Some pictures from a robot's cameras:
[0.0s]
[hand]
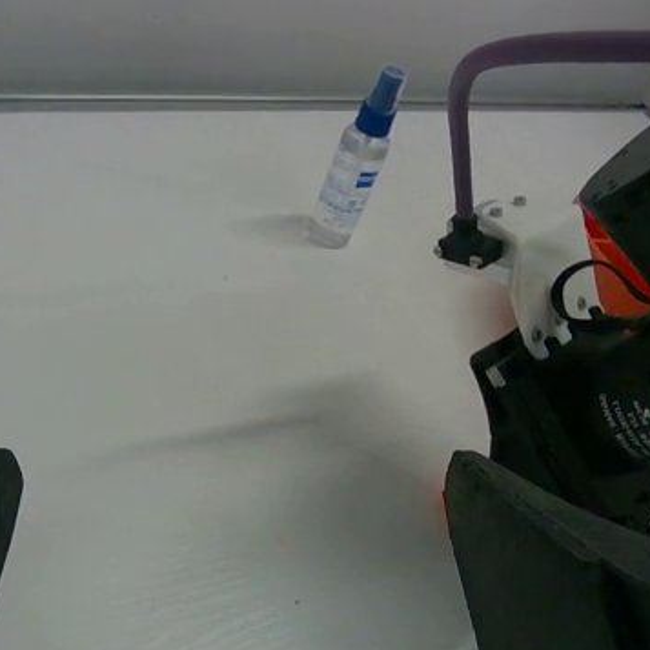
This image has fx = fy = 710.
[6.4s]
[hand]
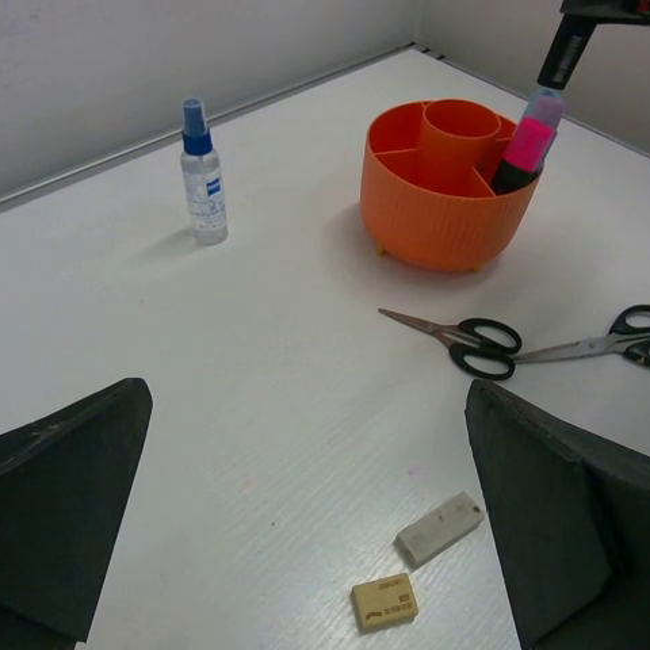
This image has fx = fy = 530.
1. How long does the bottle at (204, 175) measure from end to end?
127 millimetres
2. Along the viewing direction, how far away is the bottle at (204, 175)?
428 millimetres
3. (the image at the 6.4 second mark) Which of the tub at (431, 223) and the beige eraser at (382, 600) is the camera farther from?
The tub
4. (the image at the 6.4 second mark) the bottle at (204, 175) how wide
29 millimetres
